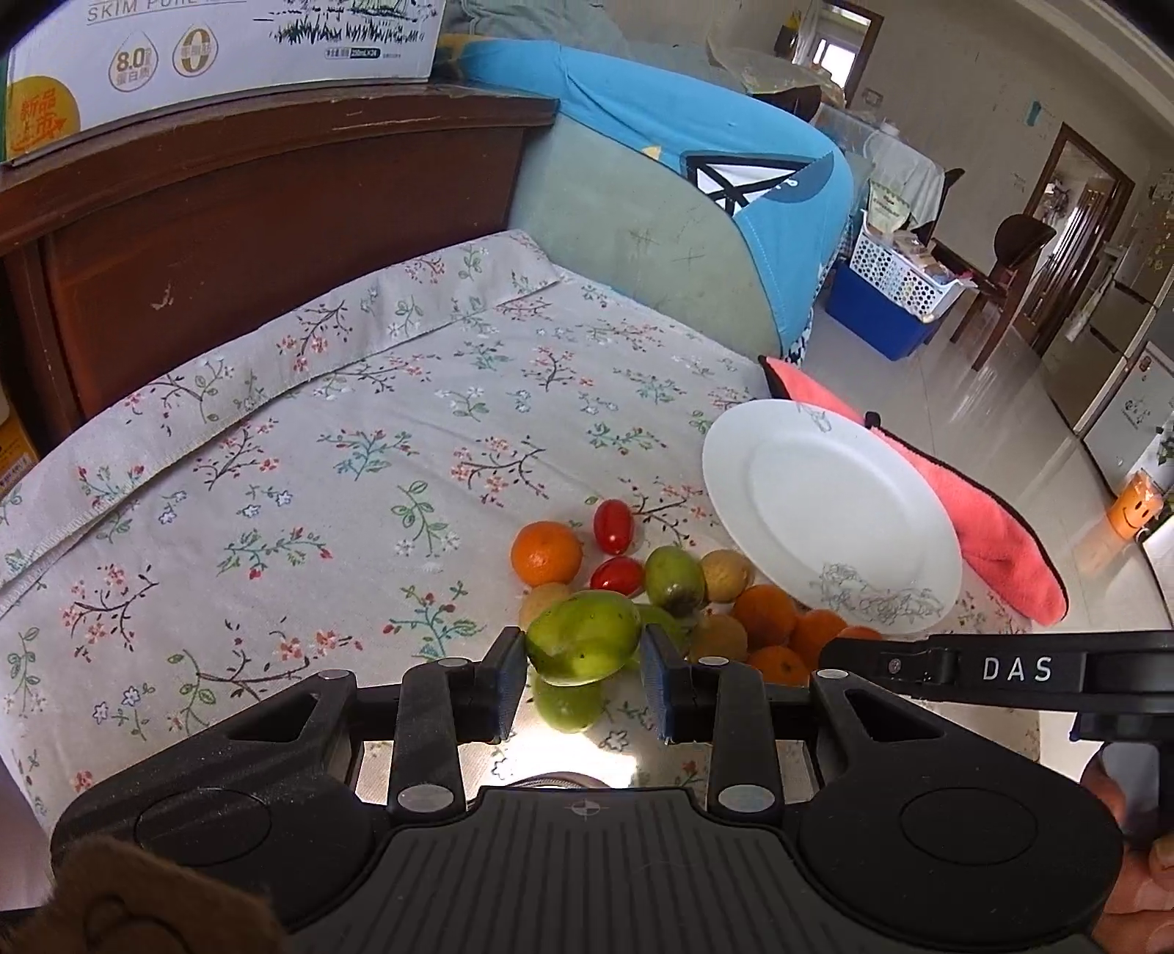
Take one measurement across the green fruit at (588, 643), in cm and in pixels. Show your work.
Real span ≈ 2.5 cm
Edge pixels: (565, 599), (606, 677)
Span in the image = sqrt((606 - 565)^2 + (677 - 599)^2) = 88 px
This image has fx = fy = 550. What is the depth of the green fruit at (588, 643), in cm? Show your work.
Depth = focal length * real span / span in the image = 550 * 2.5 / 88 = 15.6 cm
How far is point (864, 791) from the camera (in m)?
0.058
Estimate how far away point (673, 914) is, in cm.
4.3
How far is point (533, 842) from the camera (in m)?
0.054
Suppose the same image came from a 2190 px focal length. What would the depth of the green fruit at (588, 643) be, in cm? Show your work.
Depth = focal length * real span / span in the image = 2190 * 2.5 / 88 = 62.2 cm
